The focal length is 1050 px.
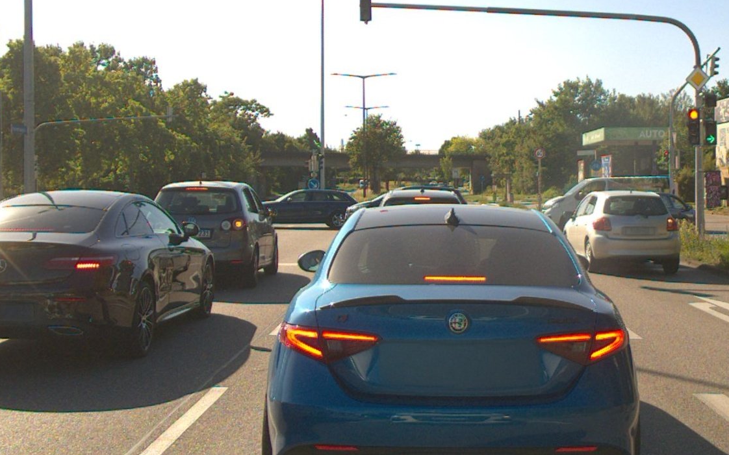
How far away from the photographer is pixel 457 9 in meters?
24.4

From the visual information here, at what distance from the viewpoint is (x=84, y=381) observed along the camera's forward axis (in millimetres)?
8525

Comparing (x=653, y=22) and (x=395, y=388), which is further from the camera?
(x=653, y=22)

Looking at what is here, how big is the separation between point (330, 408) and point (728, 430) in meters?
3.41

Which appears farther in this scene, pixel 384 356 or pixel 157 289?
pixel 157 289

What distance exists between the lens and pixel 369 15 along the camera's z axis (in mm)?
24292

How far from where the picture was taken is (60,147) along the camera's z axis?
2841 inches

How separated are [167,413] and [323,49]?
181 ft

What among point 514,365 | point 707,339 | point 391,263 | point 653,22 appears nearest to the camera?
point 514,365

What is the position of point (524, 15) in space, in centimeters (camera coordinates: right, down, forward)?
(371, -469, 2407)

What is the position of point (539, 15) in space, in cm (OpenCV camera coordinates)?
(413, -477, 2440)

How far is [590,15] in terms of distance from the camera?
79.6 ft

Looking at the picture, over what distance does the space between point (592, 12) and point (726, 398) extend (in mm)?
17762

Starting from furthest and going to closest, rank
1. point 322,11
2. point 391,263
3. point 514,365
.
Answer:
point 322,11 > point 391,263 > point 514,365

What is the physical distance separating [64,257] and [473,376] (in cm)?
506

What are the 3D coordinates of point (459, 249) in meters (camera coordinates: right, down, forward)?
(0.43, 0.09, 4.67)

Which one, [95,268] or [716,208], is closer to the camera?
[95,268]

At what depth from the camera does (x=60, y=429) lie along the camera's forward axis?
269 inches

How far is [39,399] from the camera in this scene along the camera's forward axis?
7990 mm

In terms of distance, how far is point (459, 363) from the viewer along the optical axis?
456 centimetres

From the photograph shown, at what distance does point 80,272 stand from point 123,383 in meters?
1.04

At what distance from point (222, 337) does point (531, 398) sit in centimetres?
674

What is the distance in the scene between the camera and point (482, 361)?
183 inches
